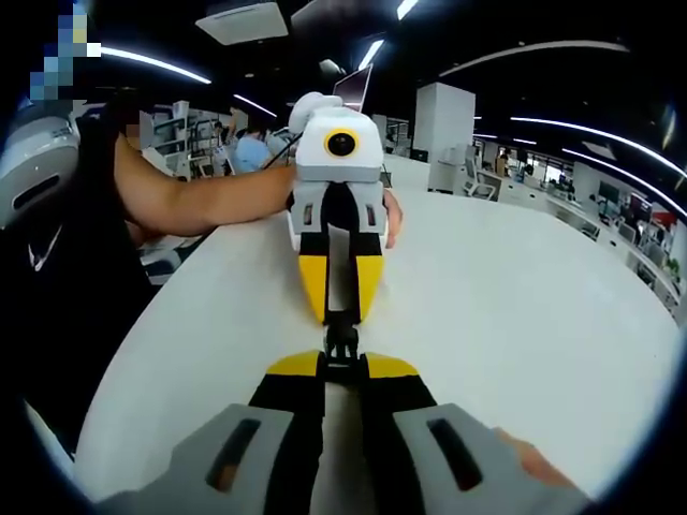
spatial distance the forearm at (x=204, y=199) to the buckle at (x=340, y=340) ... 0.289 m
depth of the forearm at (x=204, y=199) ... 0.285 m
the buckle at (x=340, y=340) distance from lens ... 0.140 m
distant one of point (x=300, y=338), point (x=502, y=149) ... point (x=502, y=149)
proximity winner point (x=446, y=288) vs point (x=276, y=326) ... point (x=276, y=326)
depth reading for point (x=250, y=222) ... 0.332 m
